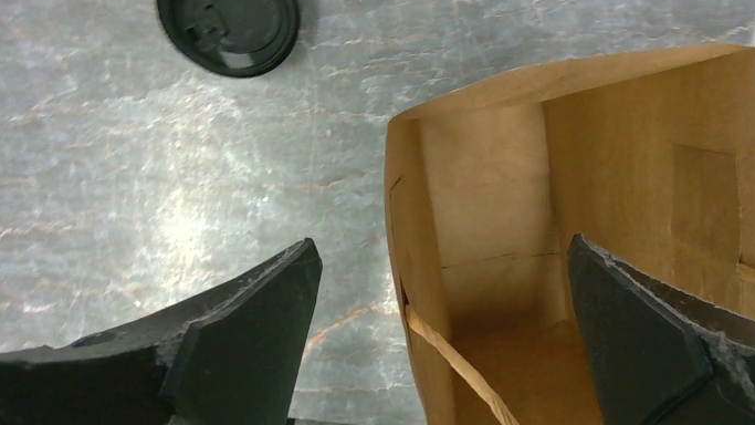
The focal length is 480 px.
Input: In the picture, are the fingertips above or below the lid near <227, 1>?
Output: below
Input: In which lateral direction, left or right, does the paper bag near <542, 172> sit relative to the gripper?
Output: right
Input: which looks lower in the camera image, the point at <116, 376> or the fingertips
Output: the point at <116, 376>
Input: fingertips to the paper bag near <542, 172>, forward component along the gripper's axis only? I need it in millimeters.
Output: 199 mm
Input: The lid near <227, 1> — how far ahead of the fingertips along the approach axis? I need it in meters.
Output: 0.251 m
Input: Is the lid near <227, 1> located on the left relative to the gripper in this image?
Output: yes
